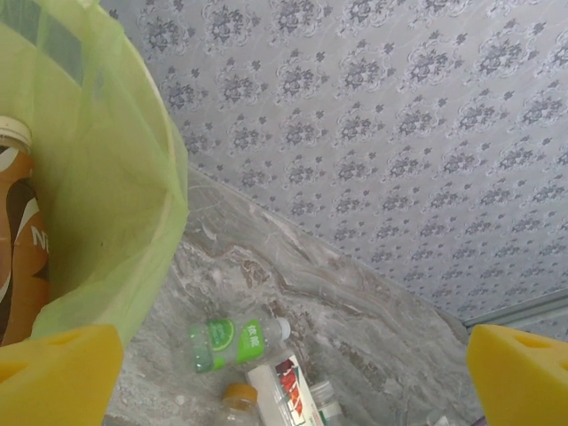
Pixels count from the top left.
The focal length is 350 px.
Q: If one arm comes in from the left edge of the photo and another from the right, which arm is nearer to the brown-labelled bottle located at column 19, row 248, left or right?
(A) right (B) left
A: (B) left
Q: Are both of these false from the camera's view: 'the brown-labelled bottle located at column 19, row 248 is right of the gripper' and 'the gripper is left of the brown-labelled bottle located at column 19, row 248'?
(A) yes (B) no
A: (A) yes
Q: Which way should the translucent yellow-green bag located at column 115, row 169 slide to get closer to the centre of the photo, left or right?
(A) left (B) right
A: (B) right
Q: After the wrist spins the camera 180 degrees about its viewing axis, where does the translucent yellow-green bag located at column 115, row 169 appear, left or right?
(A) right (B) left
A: (A) right
